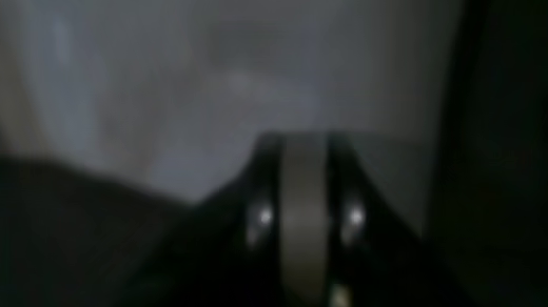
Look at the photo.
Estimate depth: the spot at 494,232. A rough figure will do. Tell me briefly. Close to 168 mm.
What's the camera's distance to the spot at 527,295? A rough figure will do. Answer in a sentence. Its depth is about 168 mm.
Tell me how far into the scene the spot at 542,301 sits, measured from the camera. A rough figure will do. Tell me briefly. Around 167 mm.
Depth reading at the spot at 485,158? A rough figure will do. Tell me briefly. Roughly 163 mm.
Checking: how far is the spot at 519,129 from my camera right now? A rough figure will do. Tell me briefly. 159 mm or so.
